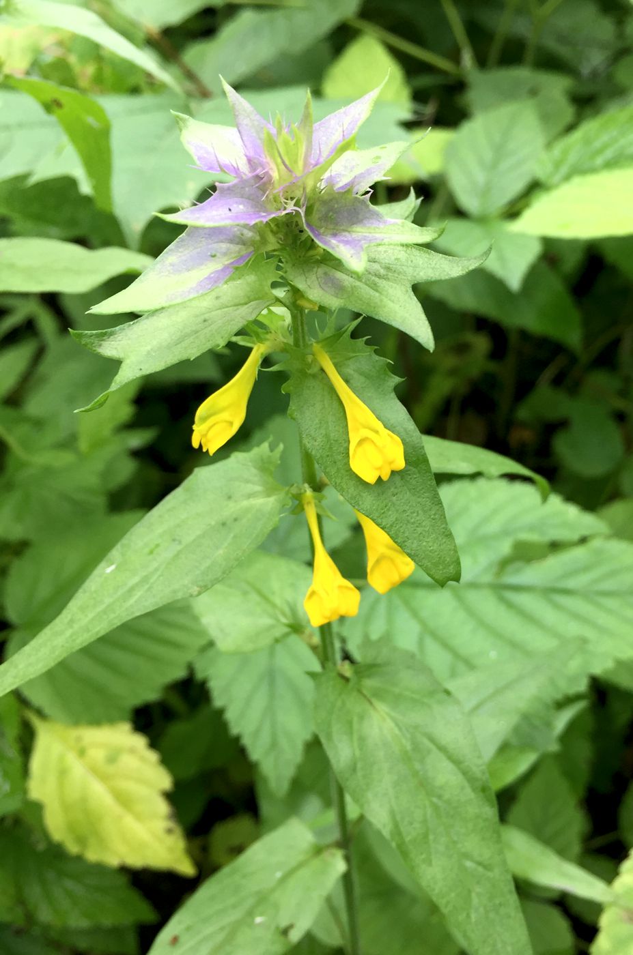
Query: Depth estimate for the green leaf at (332,453), please. Round it.
Result: 0.12 metres.
Query: Which one is more in the foreground, the green stem at (405,46) or the violet-tinged leaf at (186,269)?
Result: The violet-tinged leaf.
Query: Find the distance between the violet-tinged leaf at (186,269) and the green stem at (405,46). Round it.
Result: 0.22 metres.
Query: What's the camera depth reading for pixel (224,412)? Round it.
Result: 0.13 metres.
Query: Say which is nearer to the lens: pixel (218,246) or pixel (568,208).
Result: Pixel (218,246).
Query: Camera distance of the yellow corolla tube at (364,431)? Round it.
Result: 0.12 metres.
Query: Depth to pixel (291,677), please. Round it.
Result: 0.21 metres.
